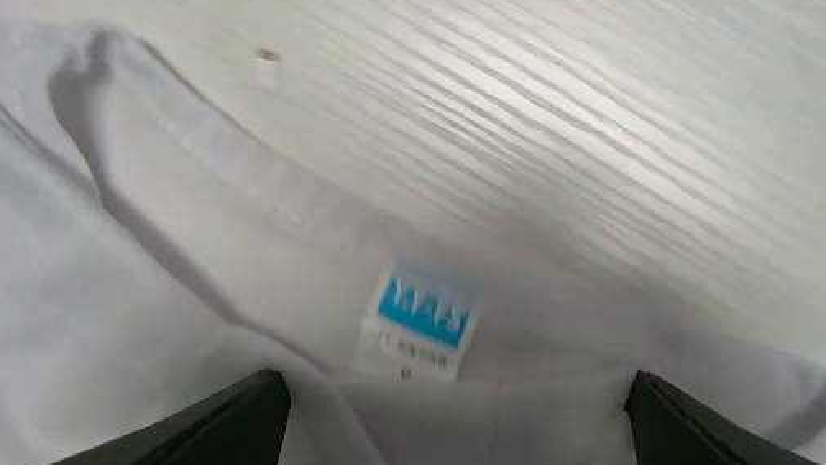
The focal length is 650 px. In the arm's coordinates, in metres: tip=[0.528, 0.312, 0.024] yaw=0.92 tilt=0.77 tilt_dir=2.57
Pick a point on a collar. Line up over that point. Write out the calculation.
Collar: at (288, 197)
Going straight down, the gripper lands at: (458, 383)
Gap right in the picture ≈ -0.040 m
Gap up in the picture ≈ 0.043 m
Picture right, in the arm's axes = (cos(yaw), sin(yaw)) = (cos(0.92), sin(0.92)) = (0.606, 0.796)
Picture up, in the arm's axes = (-sin(yaw), cos(yaw)) = (-0.796, 0.606)
Move = gap right * picture right + gap up * picture up = -0.040 * (0.606, 0.796) + 0.043 * (-0.796, 0.606) = (-0.058, -0.006) m
New position = tip + move = (0.528, 0.312) + (-0.058, -0.006) = (0.470, 0.306) m
Distance to move = sqrt((-0.058)^2 + (-0.006)^2) = 0.058 m
Already lined up (within 0.02 m)? 0.058 >= 0.02, so no
